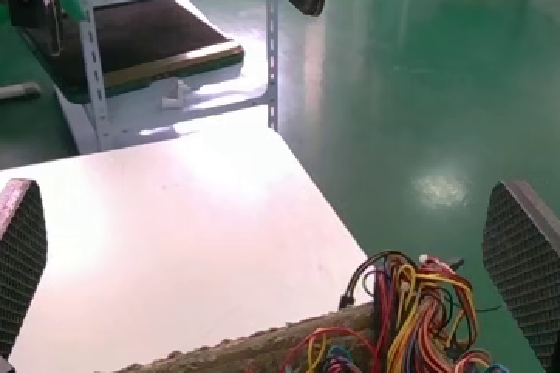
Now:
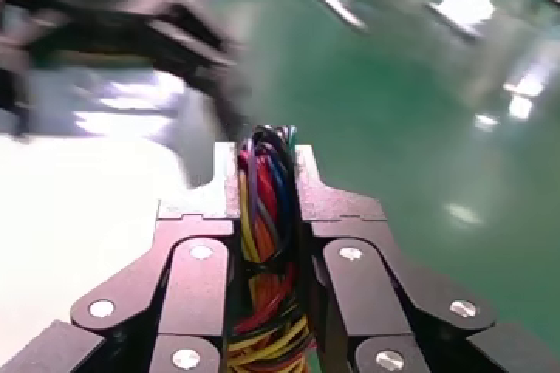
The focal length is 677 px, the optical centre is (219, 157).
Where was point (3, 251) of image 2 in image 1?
[125, 263]
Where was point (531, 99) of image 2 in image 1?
out of view
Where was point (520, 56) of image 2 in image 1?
out of view
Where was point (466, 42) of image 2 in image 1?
out of view
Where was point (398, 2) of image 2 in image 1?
out of view
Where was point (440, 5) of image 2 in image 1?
out of view
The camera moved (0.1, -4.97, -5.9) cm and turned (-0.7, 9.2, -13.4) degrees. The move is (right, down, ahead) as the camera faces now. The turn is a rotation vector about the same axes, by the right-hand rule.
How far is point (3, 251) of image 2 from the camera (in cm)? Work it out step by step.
Match in image 1: (125, 263)
Lens distortion: small
With the camera's turn undone = (125, 263) rotated by (0.7, -9.2, 13.4) degrees = (-10, 220)
Shift in y = 220 - 251 = -31 px
Pixels from centre = 220 - 157 = 63 px
Depth = (focal length × move down - pixels from centre × move ahead) / shift = (677 × (-4.97) - 63 × (-5.9)) / (-31) = (-3364.69 - (-371.7)) / (-31) = -2992.99 / (-31) = 96.5 cm
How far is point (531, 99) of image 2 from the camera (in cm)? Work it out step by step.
Match in image 1: out of view, so can't triangulate
Depth ≈ 367.7 cm
